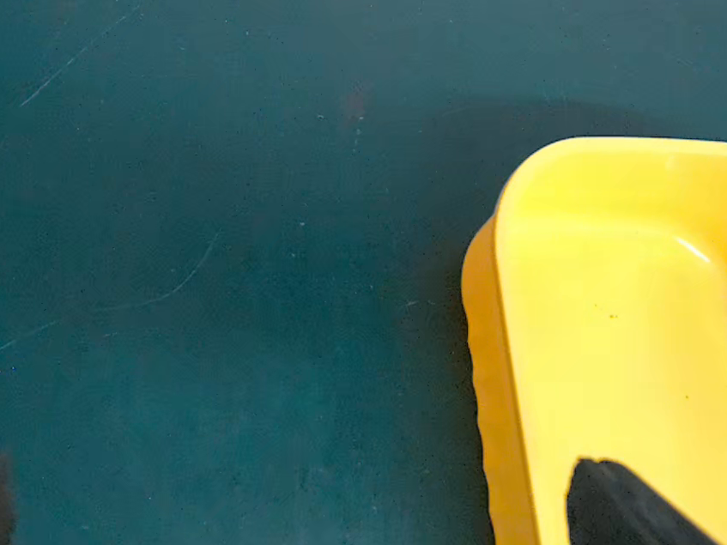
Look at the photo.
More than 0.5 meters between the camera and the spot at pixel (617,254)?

nope

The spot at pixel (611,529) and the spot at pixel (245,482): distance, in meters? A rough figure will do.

Best guess: 0.17 meters.

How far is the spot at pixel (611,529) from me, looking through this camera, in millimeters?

Depth: 96 millimeters.

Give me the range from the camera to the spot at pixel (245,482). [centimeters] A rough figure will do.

It's about 24 centimeters away.

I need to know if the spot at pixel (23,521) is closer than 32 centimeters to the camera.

yep

